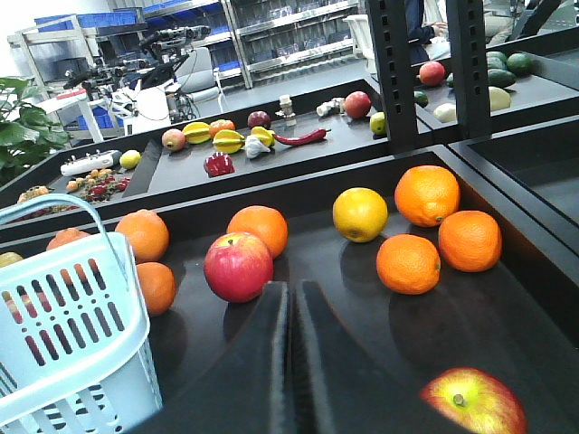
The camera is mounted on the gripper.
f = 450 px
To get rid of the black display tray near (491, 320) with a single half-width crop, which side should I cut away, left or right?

right

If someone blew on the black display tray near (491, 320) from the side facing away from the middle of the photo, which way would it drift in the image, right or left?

left

